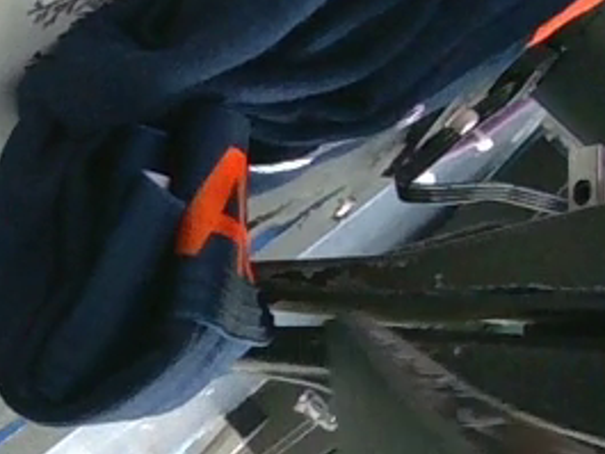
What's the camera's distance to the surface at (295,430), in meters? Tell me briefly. 0.885m or so.
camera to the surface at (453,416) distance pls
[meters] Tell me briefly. About 0.103m.
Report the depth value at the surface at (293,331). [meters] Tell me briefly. It's about 0.174m away.
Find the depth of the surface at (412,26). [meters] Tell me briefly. The depth is 0.144m.
